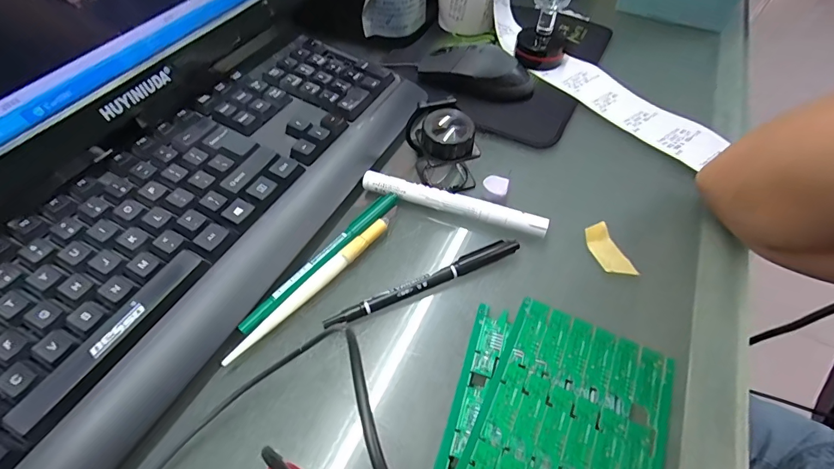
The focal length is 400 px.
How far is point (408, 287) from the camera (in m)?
0.258
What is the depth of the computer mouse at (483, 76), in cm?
39.0
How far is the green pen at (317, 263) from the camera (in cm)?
27.5
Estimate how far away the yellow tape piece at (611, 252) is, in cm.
28.2
